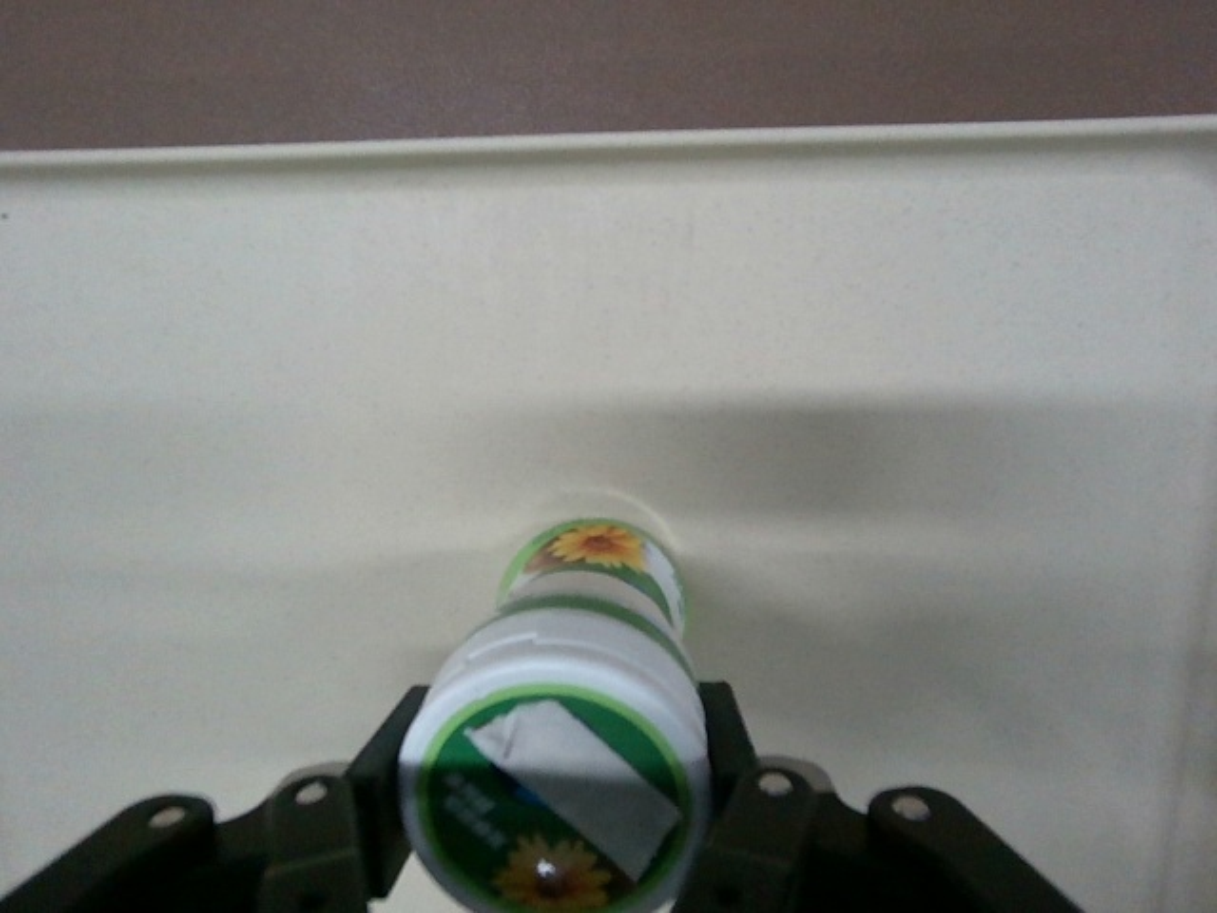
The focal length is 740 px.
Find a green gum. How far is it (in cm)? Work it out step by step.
Location: (569, 742)
Opposite edges: (417, 715), (704, 715)
Span in pixels = 704 - 417 = 287 px
Real span ~ 4.7 cm
Depth = focal length * real span / span in pixels = 740 * 4.7 / 287 = 12.1 cm
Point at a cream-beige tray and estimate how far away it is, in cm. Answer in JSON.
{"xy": [229, 381], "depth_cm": 19.8}
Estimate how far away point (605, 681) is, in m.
0.116
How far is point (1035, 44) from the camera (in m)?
0.172
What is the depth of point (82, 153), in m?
0.188
